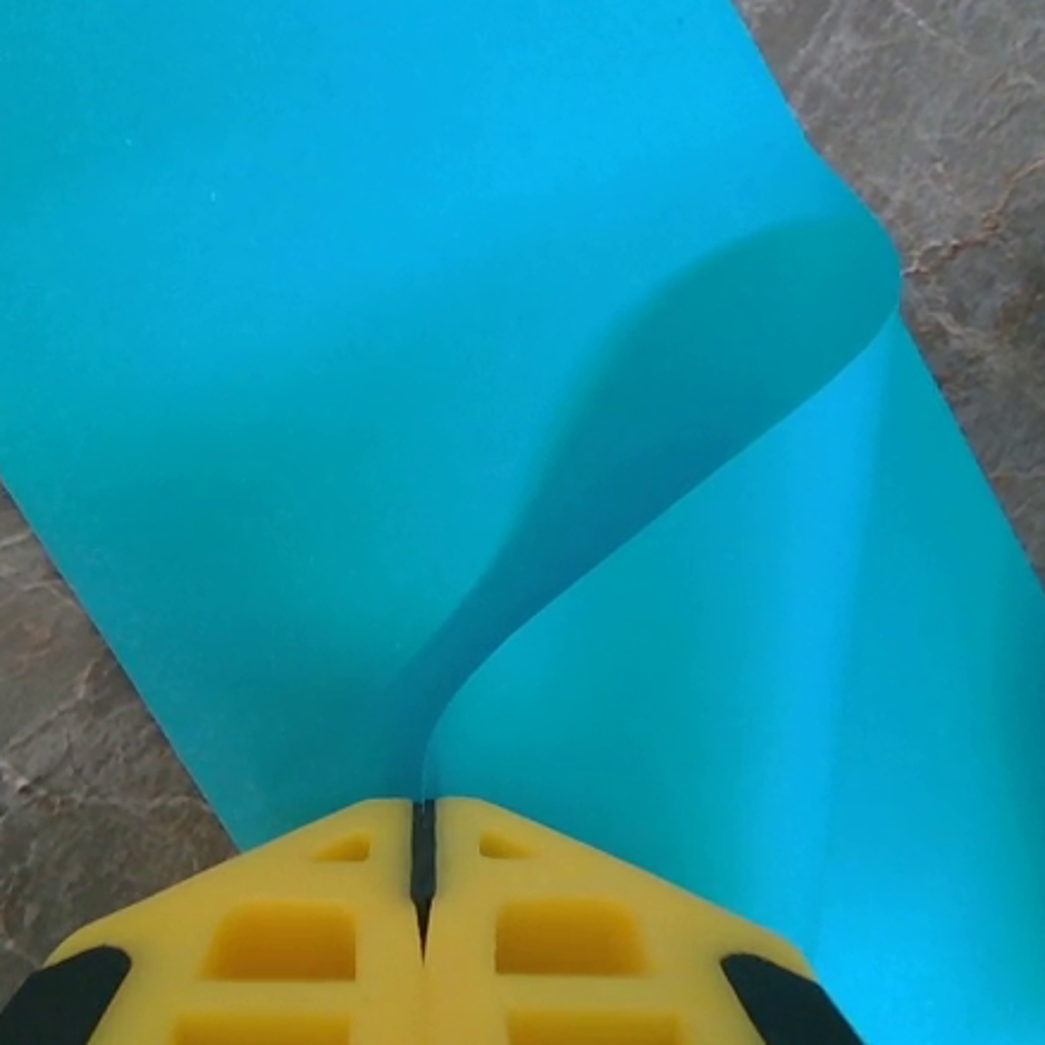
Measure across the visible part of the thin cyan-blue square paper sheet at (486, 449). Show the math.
Actual span ≈ 9.7 cm
Endpoints: (132, 679), (859, 208)
Apparent span = √((859 - 132)² + (679 - 208)²) = 866 px
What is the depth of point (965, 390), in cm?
11.2
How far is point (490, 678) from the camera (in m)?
0.10
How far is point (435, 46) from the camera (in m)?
0.10
